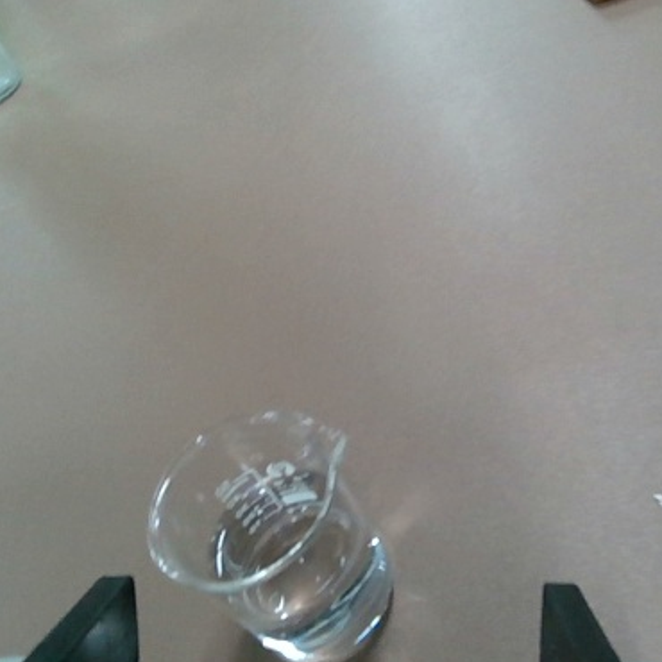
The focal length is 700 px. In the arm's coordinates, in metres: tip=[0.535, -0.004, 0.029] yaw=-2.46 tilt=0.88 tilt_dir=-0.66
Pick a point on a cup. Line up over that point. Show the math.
Cup: pixel (256, 525)
Where the gripper would land: (387, 646)
Error right in the image: about -0.032 m
Error up in the image: about 0.029 m
Image right, in the arm's axes = (cos(yaw), sin(yaw)) = (cos(-2.46), sin(-2.46)) = (-0.777, -0.630)
Image up, in the arm's axes = (-sin(yaw), cos(yaw)) = (0.630, -0.777)
Move = error right * image right + error up * image up = -0.032 * (-0.777, -0.630) + 0.029 * (0.630, -0.777) = (0.043, -0.002) m
Goal = tip + move = (0.535, -0.004) + (0.043, -0.002) = (0.578, -0.006) m
Length of the move = sqrt(0.043^2 + (-0.002)^2) = 0.043 m
Lined up before moving (within 0.02 m)? 0.043 >= 0.02, so no
